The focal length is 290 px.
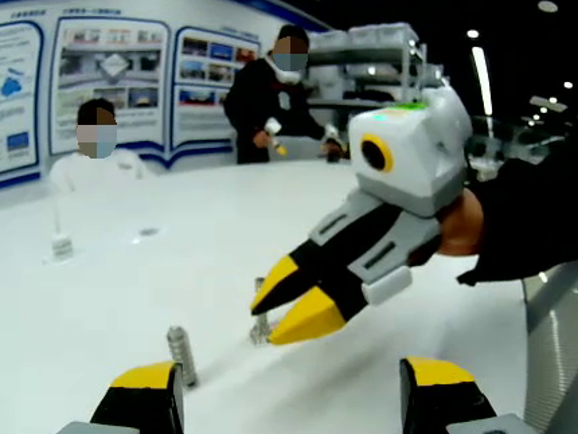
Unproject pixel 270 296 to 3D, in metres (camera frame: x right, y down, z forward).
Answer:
(-0.013, 0.055, 0.192)

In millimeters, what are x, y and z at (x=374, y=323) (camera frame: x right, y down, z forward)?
(91, 112, 279)

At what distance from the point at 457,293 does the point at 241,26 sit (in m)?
2.897

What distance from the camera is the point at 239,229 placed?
1.731ft

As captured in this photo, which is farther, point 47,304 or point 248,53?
point 248,53

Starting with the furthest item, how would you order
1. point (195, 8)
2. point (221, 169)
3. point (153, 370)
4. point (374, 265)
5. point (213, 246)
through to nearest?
point (195, 8) → point (221, 169) → point (213, 246) → point (374, 265) → point (153, 370)

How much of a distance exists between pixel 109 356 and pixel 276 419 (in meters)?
0.159

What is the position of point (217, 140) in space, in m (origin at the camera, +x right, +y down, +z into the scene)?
(-0.656, -0.707, 2.497)

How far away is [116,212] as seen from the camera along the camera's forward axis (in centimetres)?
58.3

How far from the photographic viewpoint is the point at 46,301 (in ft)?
0.807

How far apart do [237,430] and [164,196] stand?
686 mm

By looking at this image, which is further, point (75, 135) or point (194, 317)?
point (75, 135)

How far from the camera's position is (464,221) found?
180 mm

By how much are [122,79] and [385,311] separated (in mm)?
2244

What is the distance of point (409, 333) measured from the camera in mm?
259

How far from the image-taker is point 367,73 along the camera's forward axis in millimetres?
3773

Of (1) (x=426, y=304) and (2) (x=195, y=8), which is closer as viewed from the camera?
(1) (x=426, y=304)

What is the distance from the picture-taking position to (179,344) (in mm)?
169

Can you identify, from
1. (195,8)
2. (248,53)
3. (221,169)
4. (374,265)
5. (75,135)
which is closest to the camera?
(374,265)

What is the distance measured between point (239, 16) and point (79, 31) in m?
1.537

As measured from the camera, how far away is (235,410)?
0.558ft

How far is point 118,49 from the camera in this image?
157.4cm

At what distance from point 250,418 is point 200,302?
157 millimetres
